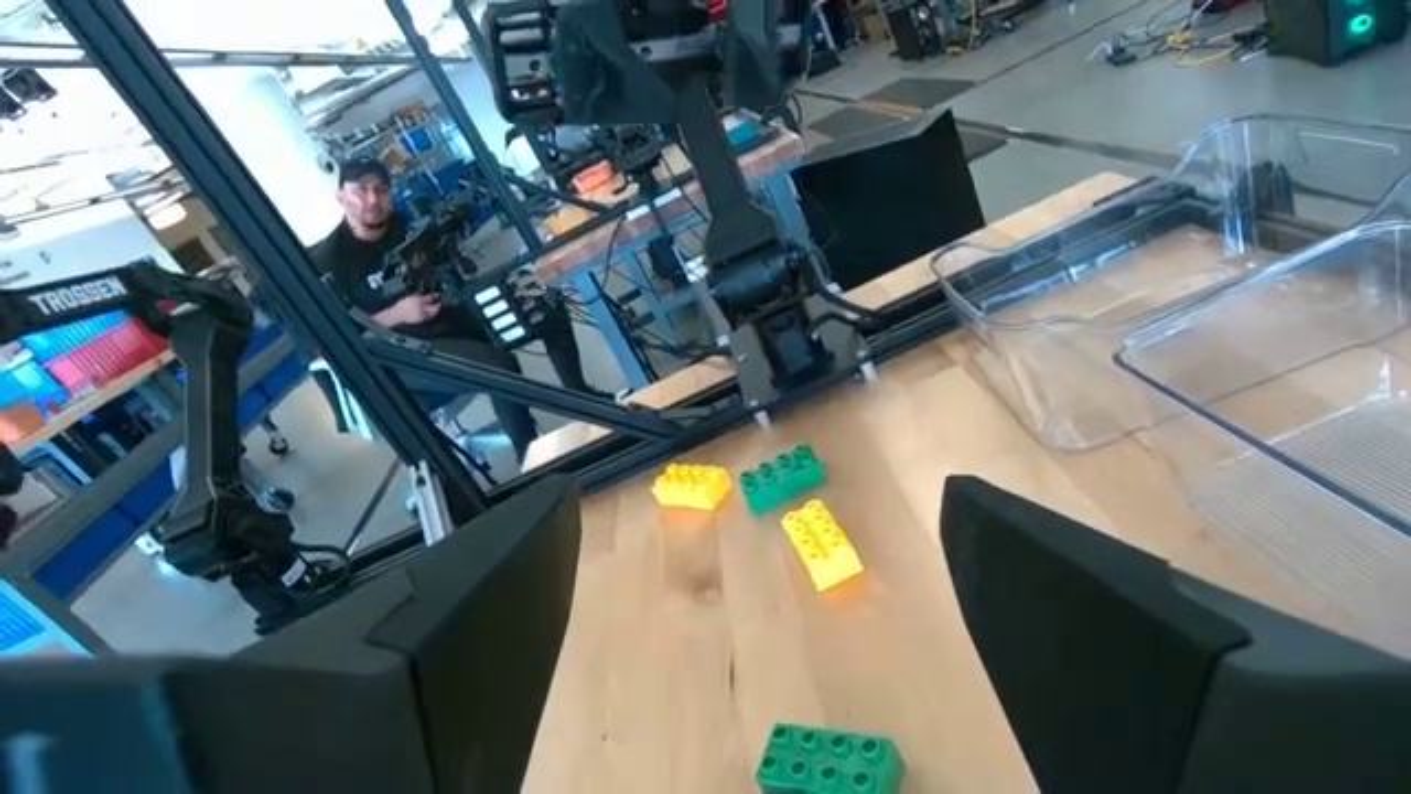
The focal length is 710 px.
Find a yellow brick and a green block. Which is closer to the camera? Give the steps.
Yellow brick: pixel (821, 541), depth ≈ 46.1 cm
Green block: pixel (821, 762), depth ≈ 33.2 cm
Compare the depths: 33.2 < 46.1
Closer: green block
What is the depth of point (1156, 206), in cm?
60.8
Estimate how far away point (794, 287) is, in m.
0.638
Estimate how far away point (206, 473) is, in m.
0.675
